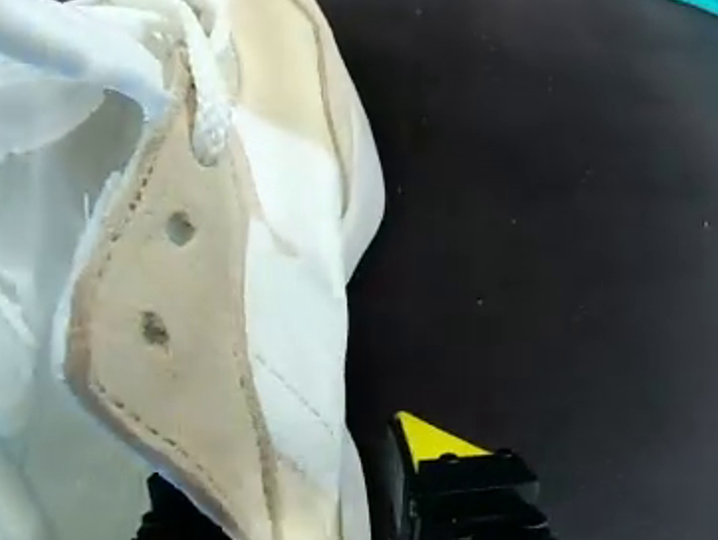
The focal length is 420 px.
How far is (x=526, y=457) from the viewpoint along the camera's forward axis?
5.21 inches

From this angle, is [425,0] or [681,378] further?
[425,0]

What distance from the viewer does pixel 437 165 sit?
15.0cm

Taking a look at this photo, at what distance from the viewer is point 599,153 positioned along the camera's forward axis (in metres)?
0.145

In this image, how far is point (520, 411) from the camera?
135 millimetres

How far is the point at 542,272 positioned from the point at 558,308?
0.047 feet

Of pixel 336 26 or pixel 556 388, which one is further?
pixel 336 26

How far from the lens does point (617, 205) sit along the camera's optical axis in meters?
0.142

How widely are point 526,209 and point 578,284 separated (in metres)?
0.034

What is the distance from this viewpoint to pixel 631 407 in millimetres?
130

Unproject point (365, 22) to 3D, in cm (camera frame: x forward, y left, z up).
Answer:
(16.2, -0.4, 10.9)

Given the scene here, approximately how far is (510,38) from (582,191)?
0.075m

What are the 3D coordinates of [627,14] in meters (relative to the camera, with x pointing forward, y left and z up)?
(0.153, -0.141, 0.131)

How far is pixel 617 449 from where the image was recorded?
12.9 cm

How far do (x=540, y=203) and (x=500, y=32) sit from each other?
8.1cm

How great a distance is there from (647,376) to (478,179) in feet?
0.338

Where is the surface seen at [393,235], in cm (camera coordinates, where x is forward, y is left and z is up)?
(14.7, -1.2, 1.2)

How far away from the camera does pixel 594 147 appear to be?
146 mm

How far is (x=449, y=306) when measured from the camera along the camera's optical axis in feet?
0.467
